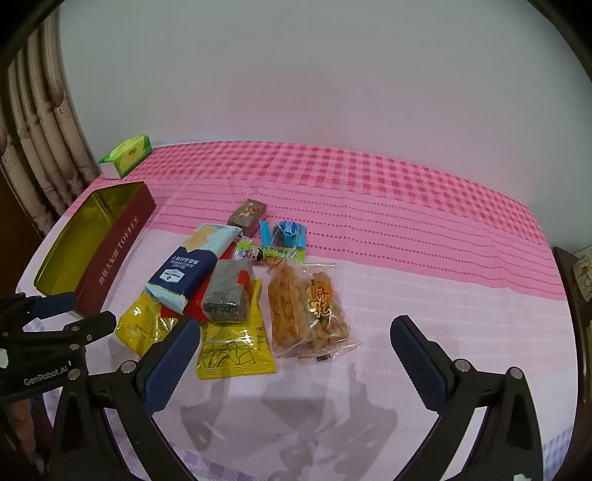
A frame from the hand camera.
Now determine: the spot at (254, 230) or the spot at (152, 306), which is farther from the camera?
the spot at (254, 230)
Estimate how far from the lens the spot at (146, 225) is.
12.1 in
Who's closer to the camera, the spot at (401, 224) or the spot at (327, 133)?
the spot at (401, 224)
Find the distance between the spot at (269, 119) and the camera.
16.5 in
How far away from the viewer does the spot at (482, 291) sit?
8.4 in
